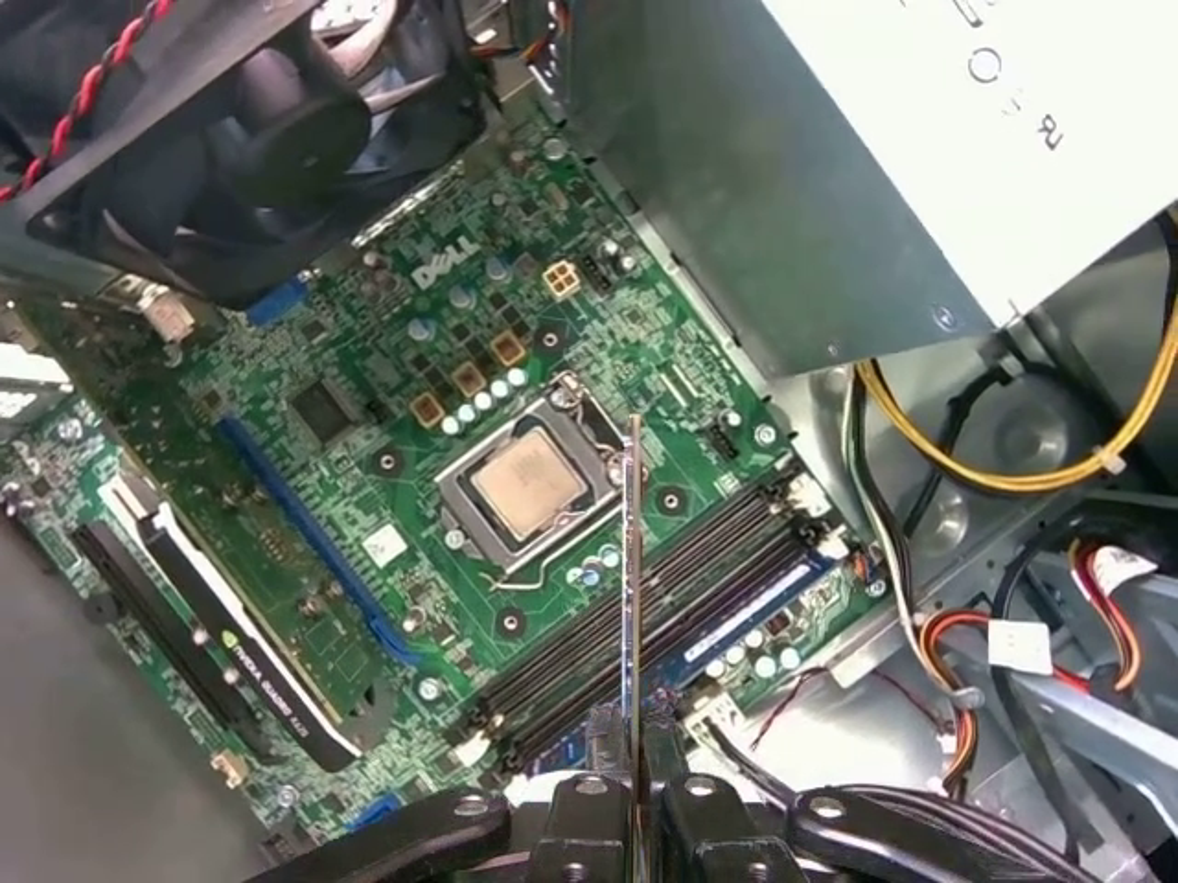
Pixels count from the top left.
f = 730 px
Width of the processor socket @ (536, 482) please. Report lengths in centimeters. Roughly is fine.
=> 7 cm.
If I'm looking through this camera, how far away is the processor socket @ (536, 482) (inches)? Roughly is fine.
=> 10 in.
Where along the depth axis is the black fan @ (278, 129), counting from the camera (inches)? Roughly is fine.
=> 6 in.
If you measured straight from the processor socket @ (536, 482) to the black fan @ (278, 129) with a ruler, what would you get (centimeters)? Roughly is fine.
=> 15 cm.
